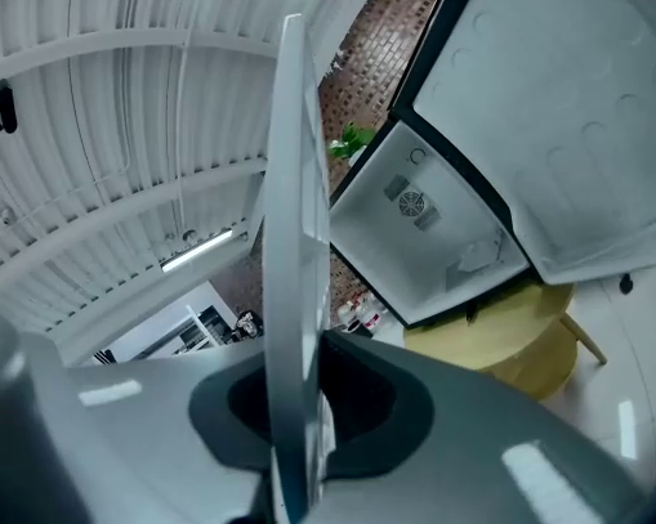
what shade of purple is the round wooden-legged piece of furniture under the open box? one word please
yellow
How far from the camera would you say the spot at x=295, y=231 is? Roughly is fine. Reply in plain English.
The depth is 6 cm.
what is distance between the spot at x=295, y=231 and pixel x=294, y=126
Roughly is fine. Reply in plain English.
It's about 4 cm.
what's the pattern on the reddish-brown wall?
it has a brick pattern with lighter lines between the bricks.
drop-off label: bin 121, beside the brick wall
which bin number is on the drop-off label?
the label says bin 121.
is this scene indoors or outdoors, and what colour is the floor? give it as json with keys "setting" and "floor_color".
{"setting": "indoors", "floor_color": "white"}
